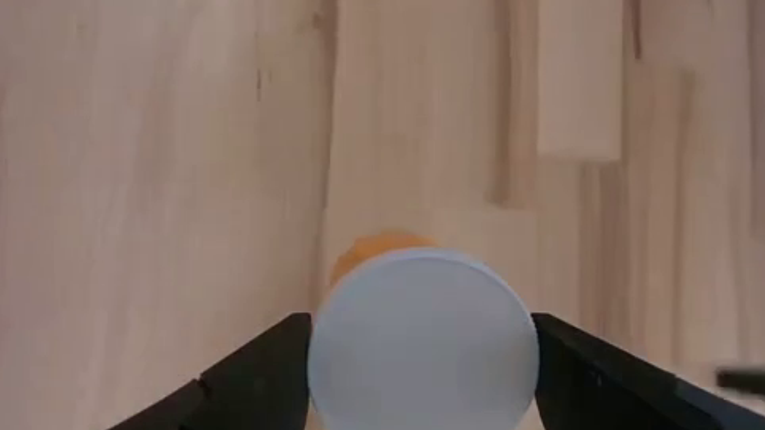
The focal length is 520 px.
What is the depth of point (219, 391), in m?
0.07
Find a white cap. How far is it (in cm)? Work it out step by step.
Position in the image: (422, 359)
Edge pixels: (316, 319), (531, 399)
Span in the image = sqrt((531 - 316)**2 + (399 - 319)**2) = 229 px
Physical span ~ 4.4 cm
Depth = focal length * physical span / span in the image = 520 * 4.4 / 229 = 10.0 cm
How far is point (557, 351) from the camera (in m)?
0.09
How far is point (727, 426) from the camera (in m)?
0.06
